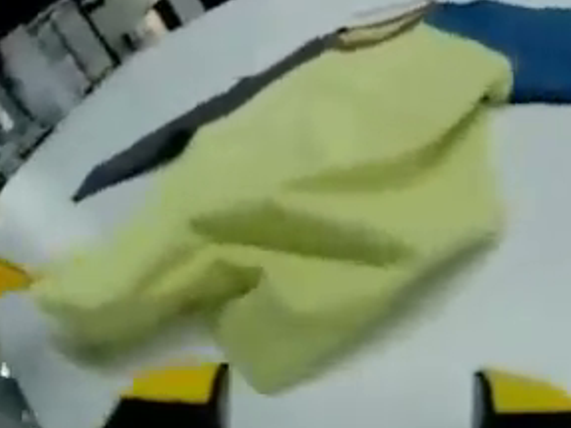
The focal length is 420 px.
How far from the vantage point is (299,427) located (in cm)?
16.9

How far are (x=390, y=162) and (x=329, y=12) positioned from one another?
1.468ft

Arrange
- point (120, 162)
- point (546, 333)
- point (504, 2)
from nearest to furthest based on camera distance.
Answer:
point (546, 333)
point (504, 2)
point (120, 162)

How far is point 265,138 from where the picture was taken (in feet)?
1.194

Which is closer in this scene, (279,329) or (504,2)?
(279,329)

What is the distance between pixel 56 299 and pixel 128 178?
0.274m

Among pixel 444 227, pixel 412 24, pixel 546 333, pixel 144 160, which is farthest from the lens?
pixel 144 160

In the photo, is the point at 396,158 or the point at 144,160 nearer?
the point at 396,158

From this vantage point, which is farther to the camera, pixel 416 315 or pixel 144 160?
pixel 144 160

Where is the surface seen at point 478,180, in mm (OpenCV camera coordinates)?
(100, -17, 201)

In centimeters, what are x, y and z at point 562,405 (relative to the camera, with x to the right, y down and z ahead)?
(6.4, 4.9, 7.7)

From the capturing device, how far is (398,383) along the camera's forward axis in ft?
0.522

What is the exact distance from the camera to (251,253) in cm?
22.8

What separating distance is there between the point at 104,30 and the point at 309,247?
6674 mm

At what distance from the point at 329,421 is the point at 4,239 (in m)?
0.875

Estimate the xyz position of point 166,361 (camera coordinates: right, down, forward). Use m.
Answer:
(-0.077, 0.094, 0.246)

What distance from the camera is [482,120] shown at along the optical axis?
0.772 ft

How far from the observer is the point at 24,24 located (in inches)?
188.19

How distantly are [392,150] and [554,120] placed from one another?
0.332 feet

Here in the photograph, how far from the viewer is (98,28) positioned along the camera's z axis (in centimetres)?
555.9

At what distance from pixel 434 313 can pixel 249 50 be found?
0.589m

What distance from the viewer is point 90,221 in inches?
19.74

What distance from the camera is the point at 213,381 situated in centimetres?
9.6
